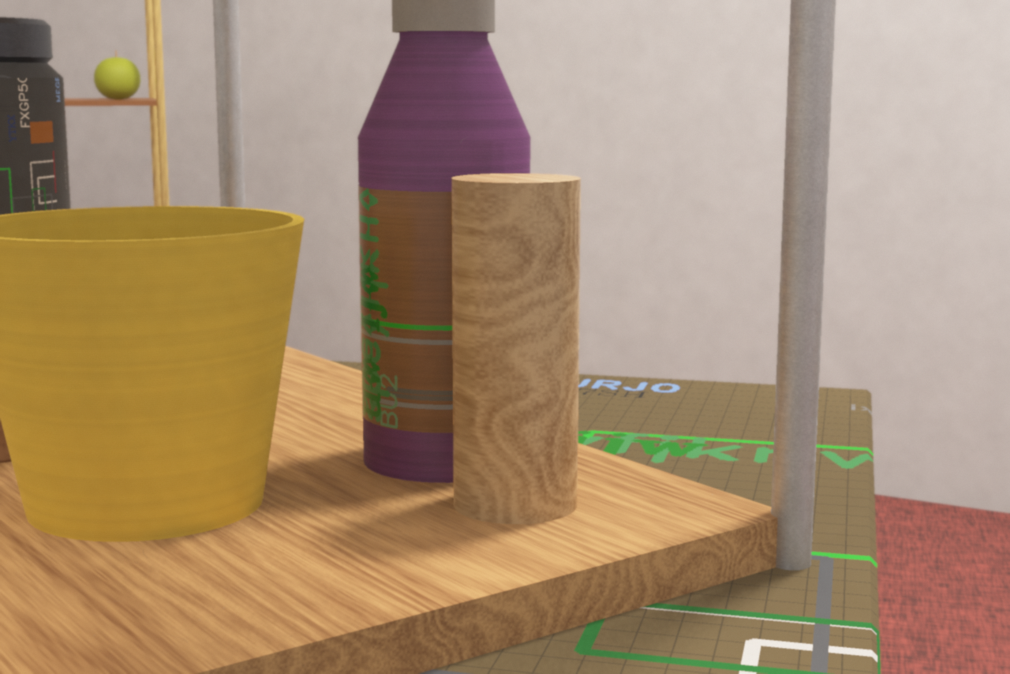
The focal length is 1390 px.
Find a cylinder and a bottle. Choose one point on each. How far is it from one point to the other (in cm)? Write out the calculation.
Cylinder: at (515, 346), depth ≈ 35.8 cm
Bottle: at (407, 222), depth ≈ 39.2 cm
Offset in the image plane ≈ 4.6 cm
Depth offset = 39.2 − 35.8 = 3.4 cm
Distance = √(offset in the image plane² + depth offset²) = √(4.6² + 3.4²) = 5.7 cm
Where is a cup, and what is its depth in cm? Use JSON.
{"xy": [143, 364], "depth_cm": 33.8}
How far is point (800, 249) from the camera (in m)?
0.36
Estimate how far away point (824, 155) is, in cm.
35.4
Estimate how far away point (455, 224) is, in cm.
36.3
